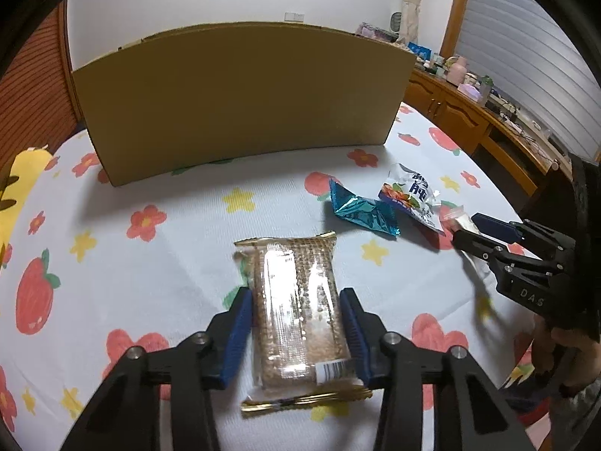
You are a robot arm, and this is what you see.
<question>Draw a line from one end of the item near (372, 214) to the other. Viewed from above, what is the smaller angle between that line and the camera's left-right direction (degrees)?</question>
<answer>5</answer>
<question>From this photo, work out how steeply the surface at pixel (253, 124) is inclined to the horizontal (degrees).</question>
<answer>86</answer>
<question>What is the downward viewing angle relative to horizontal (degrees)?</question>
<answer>51</answer>
